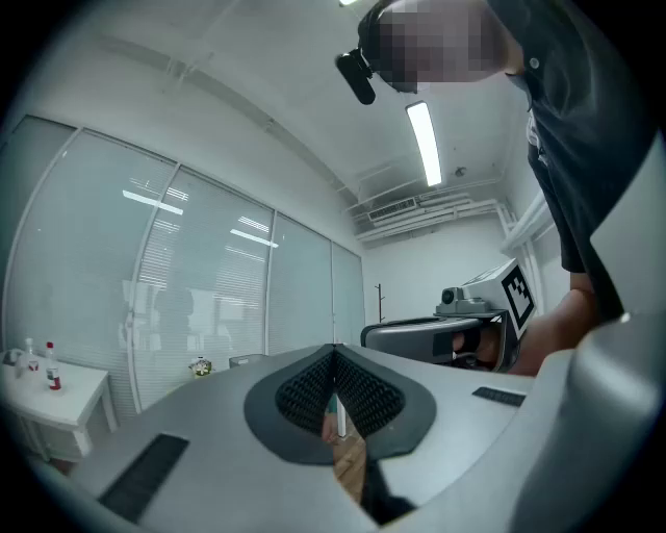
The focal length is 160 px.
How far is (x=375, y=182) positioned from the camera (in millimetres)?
2604

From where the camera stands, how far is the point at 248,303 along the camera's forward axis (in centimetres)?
129.8

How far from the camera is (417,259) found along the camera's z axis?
285.3 cm

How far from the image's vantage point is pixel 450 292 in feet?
0.537

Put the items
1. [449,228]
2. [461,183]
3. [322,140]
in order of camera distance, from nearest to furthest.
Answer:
[322,140]
[461,183]
[449,228]

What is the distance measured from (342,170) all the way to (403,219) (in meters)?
1.364

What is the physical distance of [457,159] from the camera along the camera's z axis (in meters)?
1.772

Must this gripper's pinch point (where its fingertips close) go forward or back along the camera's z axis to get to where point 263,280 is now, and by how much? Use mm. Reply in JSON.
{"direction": "forward", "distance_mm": 1355}

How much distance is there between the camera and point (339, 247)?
2683 mm

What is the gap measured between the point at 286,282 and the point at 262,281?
0.928ft

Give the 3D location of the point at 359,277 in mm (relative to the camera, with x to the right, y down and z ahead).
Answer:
(517, 205, 3084)

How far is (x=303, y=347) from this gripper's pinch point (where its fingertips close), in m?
1.816

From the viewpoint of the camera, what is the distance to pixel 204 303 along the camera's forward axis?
3.278 feet

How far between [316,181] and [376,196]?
3.384 feet

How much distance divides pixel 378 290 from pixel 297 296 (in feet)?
6.140

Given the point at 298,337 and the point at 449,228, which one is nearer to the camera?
the point at 298,337

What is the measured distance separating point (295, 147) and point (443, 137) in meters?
2.173

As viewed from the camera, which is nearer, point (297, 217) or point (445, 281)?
point (297, 217)

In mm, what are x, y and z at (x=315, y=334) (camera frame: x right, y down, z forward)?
(-220, 845, 1867)

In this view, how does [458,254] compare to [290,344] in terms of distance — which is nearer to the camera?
[290,344]

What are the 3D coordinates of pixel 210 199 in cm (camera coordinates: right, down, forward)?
(-109.2, -60.5, 112.9)

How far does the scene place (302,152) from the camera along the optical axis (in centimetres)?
213.1

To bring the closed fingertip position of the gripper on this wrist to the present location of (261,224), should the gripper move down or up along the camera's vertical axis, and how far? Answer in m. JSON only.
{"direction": "up", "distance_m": 0.506}

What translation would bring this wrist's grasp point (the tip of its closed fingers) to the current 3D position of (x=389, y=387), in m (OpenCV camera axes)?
(0.017, 0.000, -0.052)

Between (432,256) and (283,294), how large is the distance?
2.713 metres

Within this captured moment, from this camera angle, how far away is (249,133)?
1.480 m

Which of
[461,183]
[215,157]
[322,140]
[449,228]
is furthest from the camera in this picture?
[449,228]
